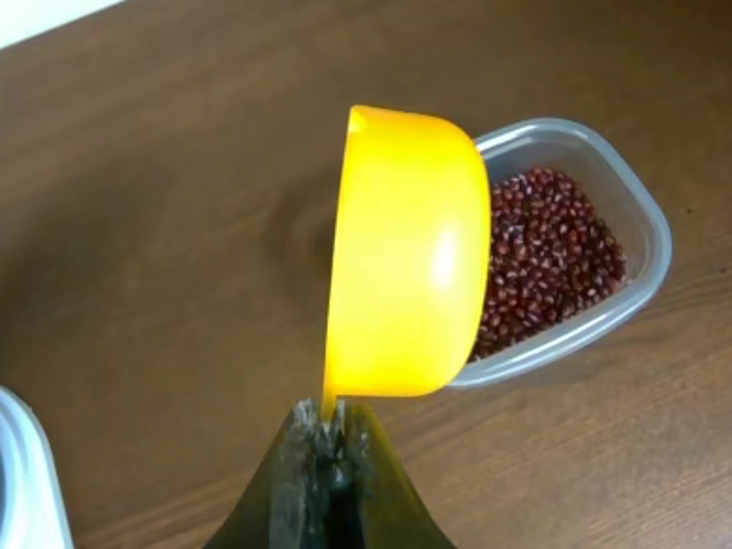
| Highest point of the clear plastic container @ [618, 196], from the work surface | 3.0 inches |
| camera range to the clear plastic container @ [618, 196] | 13.0 inches |
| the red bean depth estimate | 13.5 inches |
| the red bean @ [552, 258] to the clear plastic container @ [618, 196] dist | 1.9 inches |
